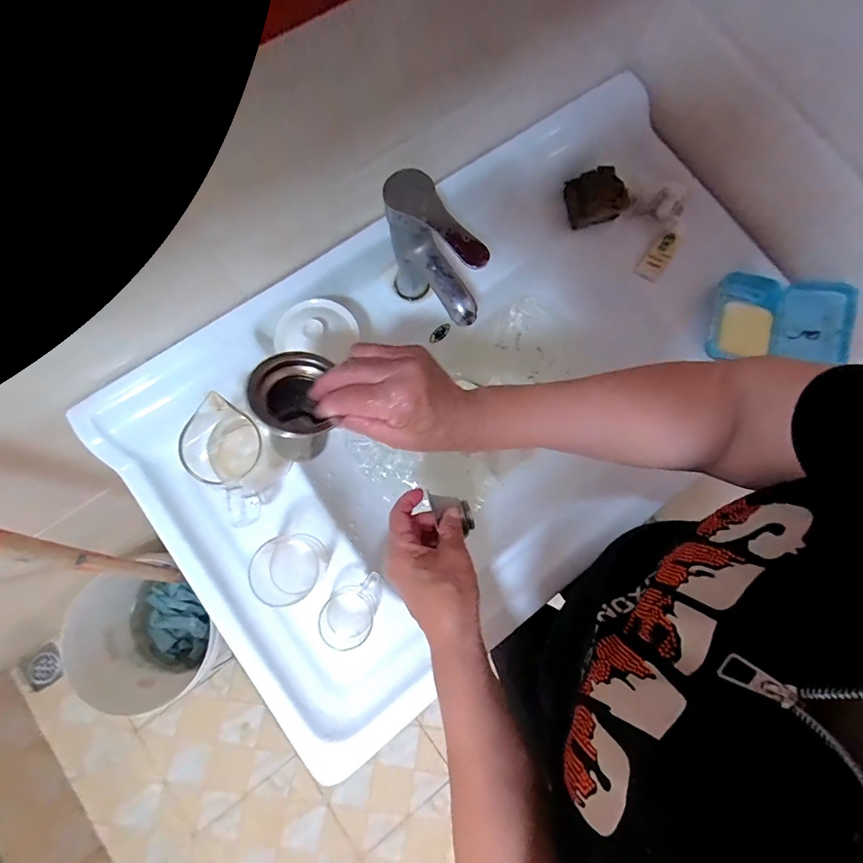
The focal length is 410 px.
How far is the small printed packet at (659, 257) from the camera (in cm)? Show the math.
Edges: (673, 231), (644, 278)
True span ≈ 7.4 cm
Apparent span = √((673 − 644)² + (278 − 231)²) = 55 px
Depth = focal length × true span / apparent span = 410 × 7.4 / 55 = 55.2 cm
